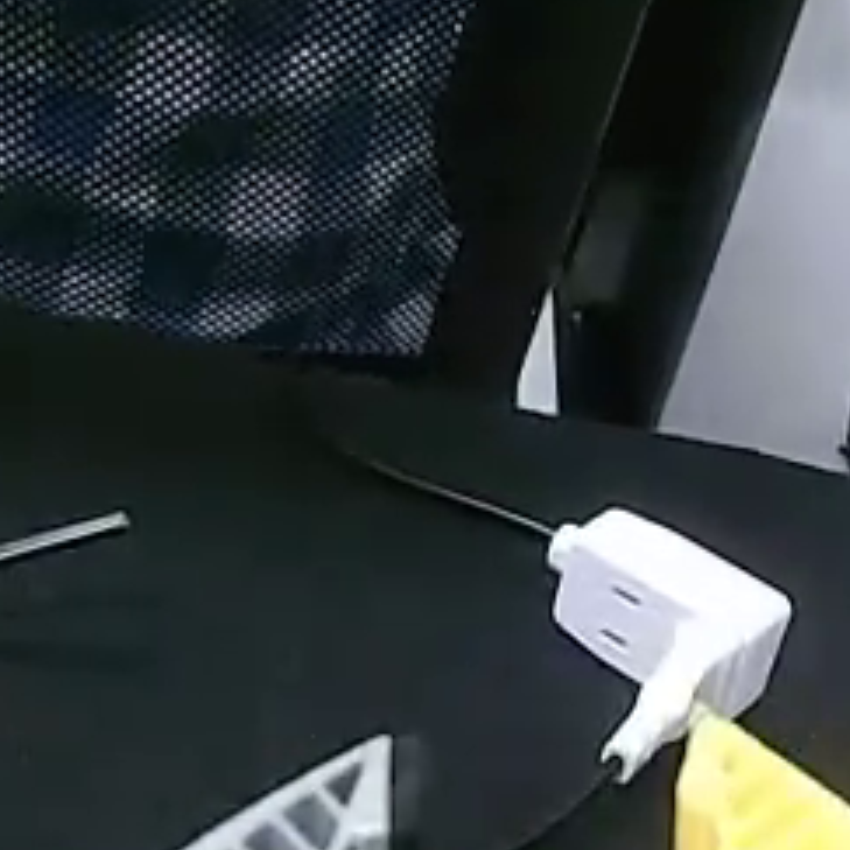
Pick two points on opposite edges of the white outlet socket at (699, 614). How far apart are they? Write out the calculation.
True size ≈ 4.2 cm
Edges: (592, 653), (773, 588)
Size in pixels = √((773 - 592)² + (653 - 588)²) = 192 px
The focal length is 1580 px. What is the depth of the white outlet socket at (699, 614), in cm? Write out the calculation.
Distance from the camera = focal length · true size / size in pixels = 1580 · 4.2 / 192 = 34.6 cm
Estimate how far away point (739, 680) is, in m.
0.335
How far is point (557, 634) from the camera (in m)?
0.353
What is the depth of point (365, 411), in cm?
41.5
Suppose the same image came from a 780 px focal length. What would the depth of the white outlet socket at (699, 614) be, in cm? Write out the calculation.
Distance from the camera = focal length · true size / size in pixels = 780 · 4.2 / 192 = 17.1 cm
